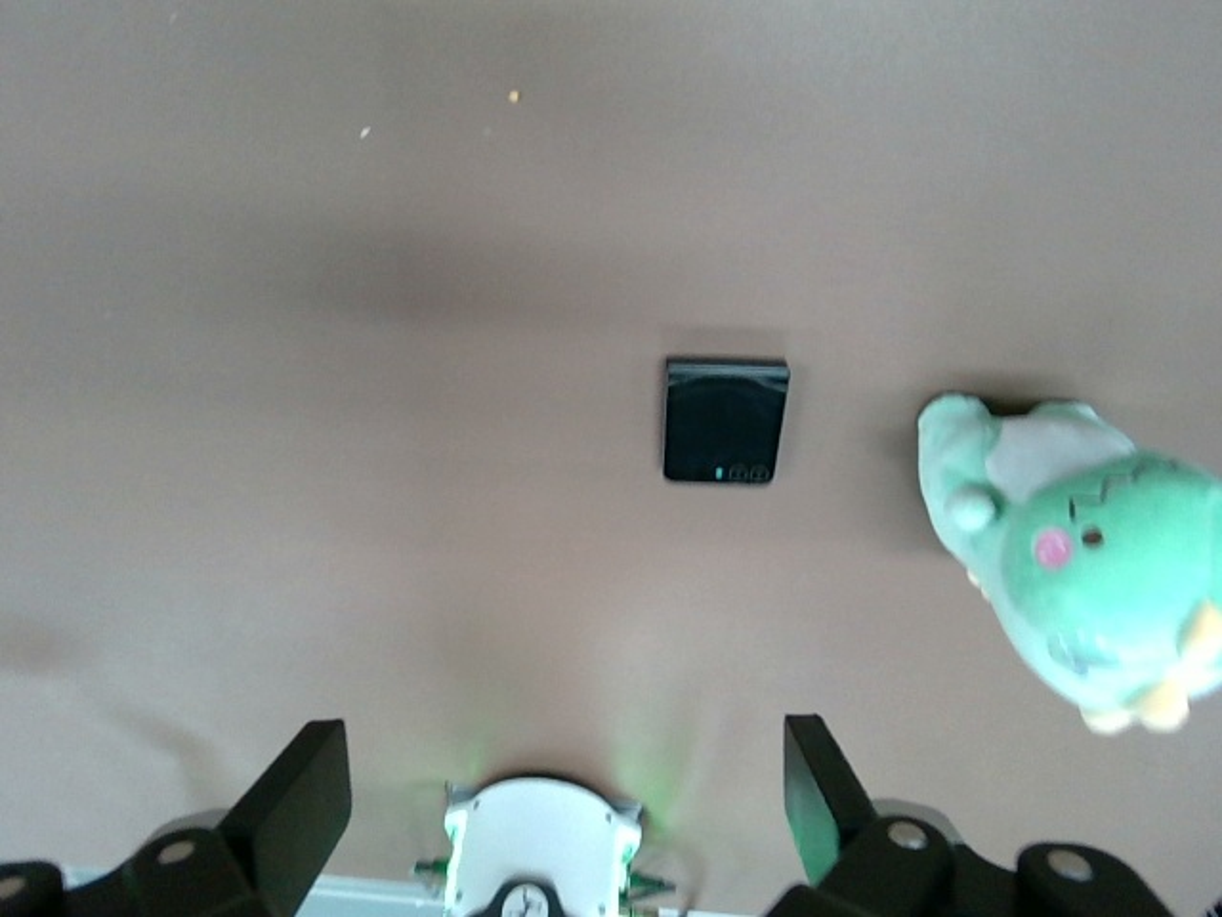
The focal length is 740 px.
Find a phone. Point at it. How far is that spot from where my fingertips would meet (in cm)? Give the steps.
Where the fingertips would meet: pixel (567, 730), depth ~ 16.4 cm
Phone: pixel (726, 421), depth ~ 44.6 cm
Ahead = object depth - fingertip depth = 44.6 - 16.4 = 28.2 cm
Right of the fingertips ~ 7.8 cm
Down from the fingertips ~ -8.4 cm
Total distance = sqrt(ahead**2 + right**2 + down**2) = sqrt(28.2**2 + 7.8**2 + (-8.4)**2) = 30.4 cm
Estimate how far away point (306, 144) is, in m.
0.383
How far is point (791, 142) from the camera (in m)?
0.369
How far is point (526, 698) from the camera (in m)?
0.617
